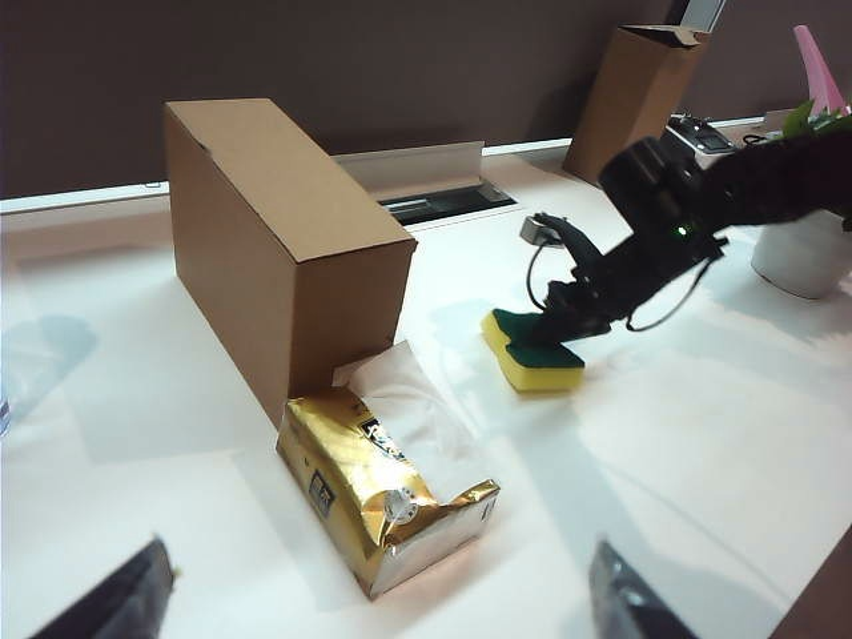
Seen in this image, does the gripper lie right or left of the upright brown box located at (281, 240)?
(A) left
(B) right
(B) right
With respect to the upright brown box located at (281, 240), does the tissue pack appear down or up in the frame?
(A) up
(B) down
(B) down
